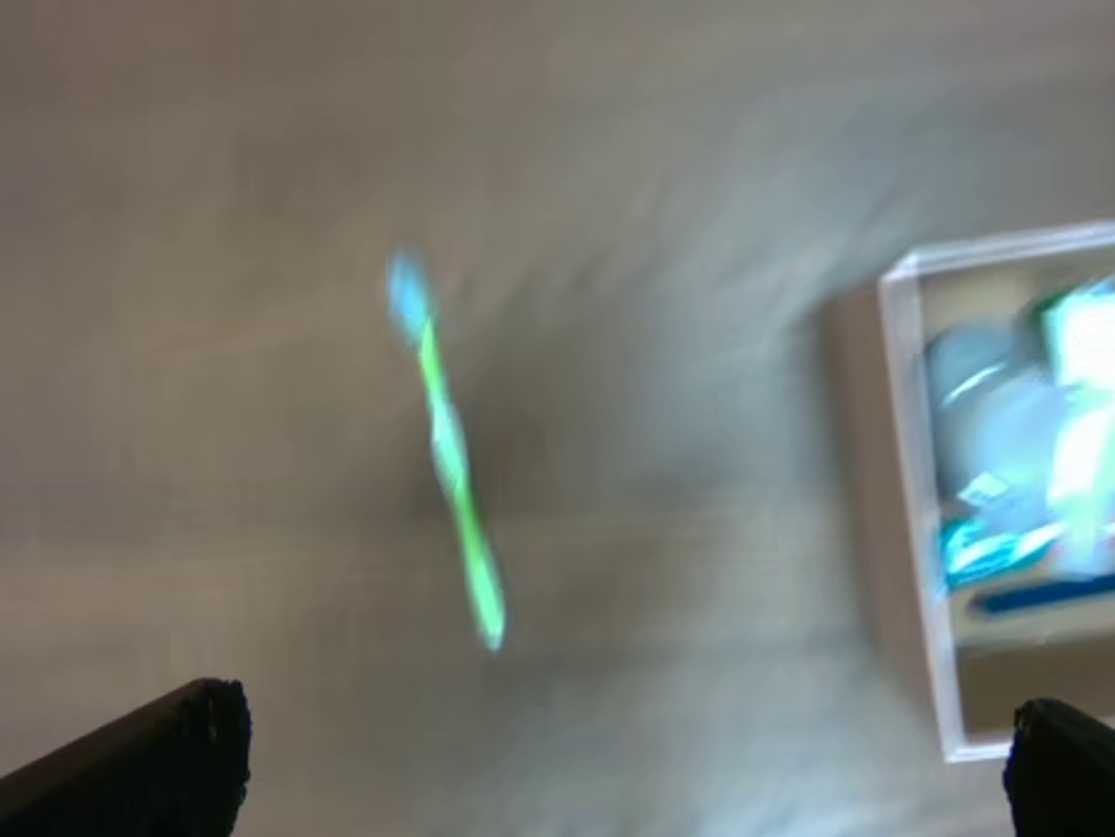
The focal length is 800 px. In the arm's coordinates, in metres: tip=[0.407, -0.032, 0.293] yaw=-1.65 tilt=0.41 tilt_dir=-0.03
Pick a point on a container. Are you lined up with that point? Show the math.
Container: pixel (892, 531)
Going straight down, the gripper lands at: (634, 485)
Gap right in the image ≈ 0.105 m
Gap up in the image ≈ -0.011 m
Image right, in the arm's axes = (cos(yaw), sin(yaw)) = (cos(-1.65), sin(-1.65)) = (-0.079, -0.997)
Image up, in the arm's axes = (-sin(yaw), cos(yaw)) = (0.997, -0.079)
Move = gap right * image right + gap up * image up = 0.105 * (-0.079, -0.997) + (-0.011) * (0.997, -0.079) = (-0.019, -0.104) m
Target = tip + move = (0.407, -0.032) + (-0.019, -0.104) = (0.388, -0.136) m
Distance to move = sqrt((-0.019)^2 + (-0.104)^2) = 0.106 m
Lined up (within 0.02 m)? 0.106 >= 0.02, so no
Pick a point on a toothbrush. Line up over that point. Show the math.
Toothbrush: pixel (450, 479)
Going straight down, the gripper lands at: (634, 485)
Gap right in the image ≈ -0.092 m
Gap up in the image ≈ 0.002 m
Image right, in the arm's axes = (cos(yaw), sin(yaw)) = (cos(-1.65), sin(-1.65)) = (-0.079, -0.997)
Image up, in the arm's axes = (-sin(yaw), cos(yaw)) = (0.997, -0.079)
Move = gap right * image right + gap up * image up = -0.092 * (-0.079, -0.997) + 0.002 * (0.997, -0.079) = (0.009, 0.092) m
Target = tip + move = (0.407, -0.032) + (0.009, 0.092) = (0.416, 0.060) m
Distance to move = sqrt(0.009^2 + 0.092^2) = 0.092 m
Lined up to begin with (within 0.02 m)? 0.092 >= 0.02, so no
